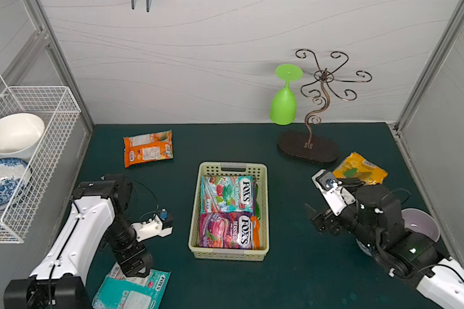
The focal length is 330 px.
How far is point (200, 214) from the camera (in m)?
0.95
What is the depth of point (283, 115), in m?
1.00
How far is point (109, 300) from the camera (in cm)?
81.5
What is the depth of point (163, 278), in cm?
85.9
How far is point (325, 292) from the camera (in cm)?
85.2
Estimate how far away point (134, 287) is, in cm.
83.5
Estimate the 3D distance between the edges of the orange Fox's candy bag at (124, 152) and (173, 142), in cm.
17.4
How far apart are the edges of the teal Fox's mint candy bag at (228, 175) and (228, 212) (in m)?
0.12
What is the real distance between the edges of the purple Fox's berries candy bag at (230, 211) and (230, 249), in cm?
10.8
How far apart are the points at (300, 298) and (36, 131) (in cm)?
74.7
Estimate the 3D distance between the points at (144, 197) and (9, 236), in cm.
30.4
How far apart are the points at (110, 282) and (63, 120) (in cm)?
42.7
